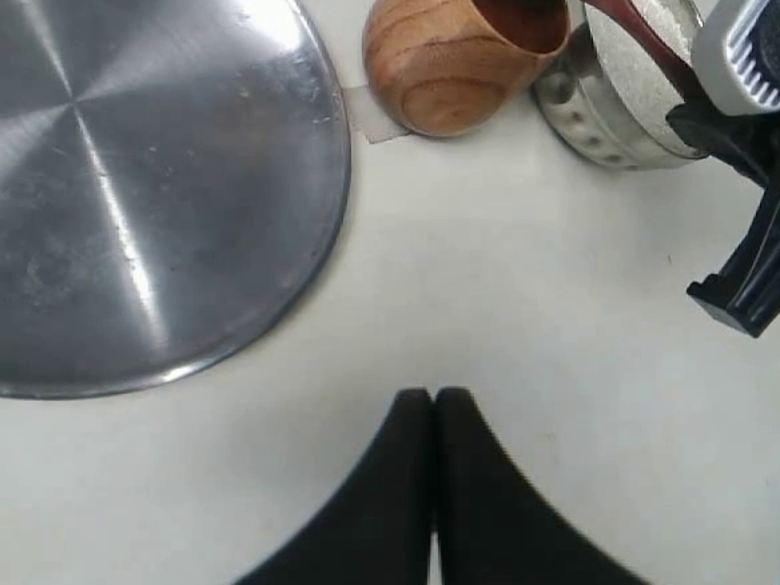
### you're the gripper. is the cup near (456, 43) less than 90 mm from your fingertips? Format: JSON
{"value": false}

